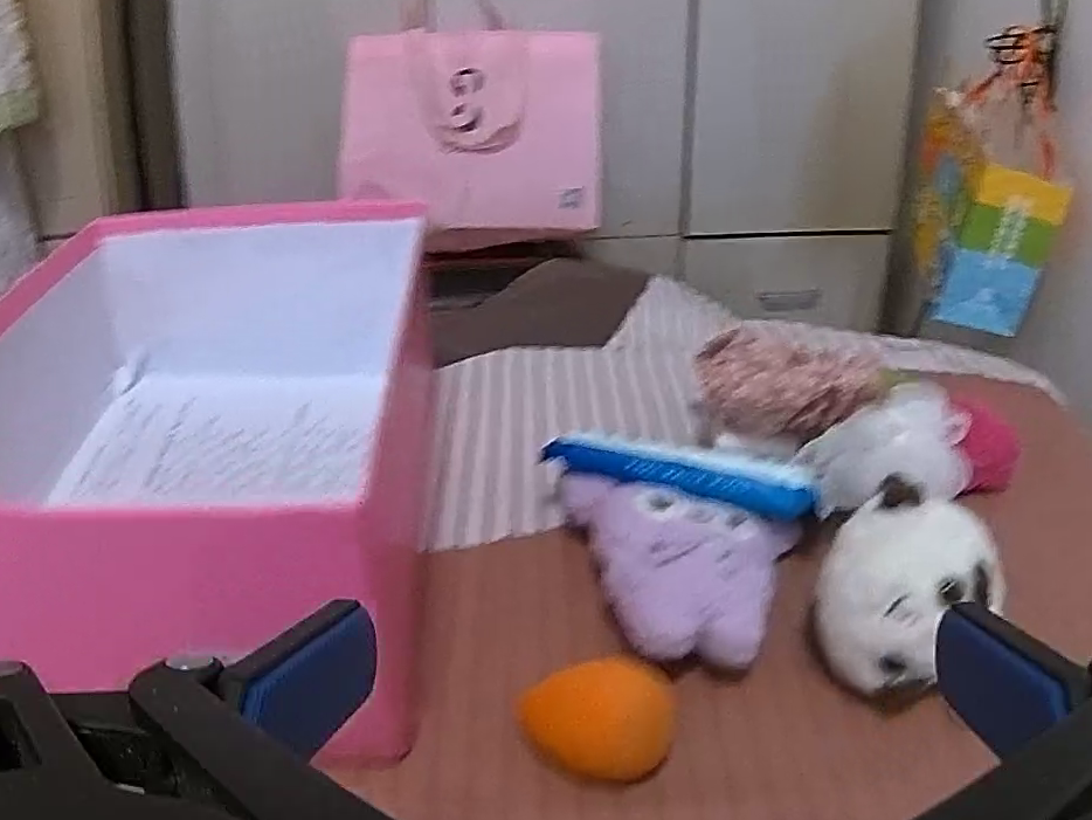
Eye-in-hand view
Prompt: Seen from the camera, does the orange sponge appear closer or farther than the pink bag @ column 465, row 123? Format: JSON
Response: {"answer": "closer"}

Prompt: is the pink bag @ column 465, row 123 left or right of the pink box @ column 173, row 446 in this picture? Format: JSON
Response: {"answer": "right"}

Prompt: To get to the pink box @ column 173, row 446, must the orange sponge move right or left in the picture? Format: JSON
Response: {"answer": "left"}

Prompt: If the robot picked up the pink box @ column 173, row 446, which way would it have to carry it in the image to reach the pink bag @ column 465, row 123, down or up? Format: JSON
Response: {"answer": "up"}

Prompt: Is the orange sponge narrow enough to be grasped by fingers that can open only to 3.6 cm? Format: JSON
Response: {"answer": false}

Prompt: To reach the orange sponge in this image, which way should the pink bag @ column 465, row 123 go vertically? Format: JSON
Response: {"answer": "down"}

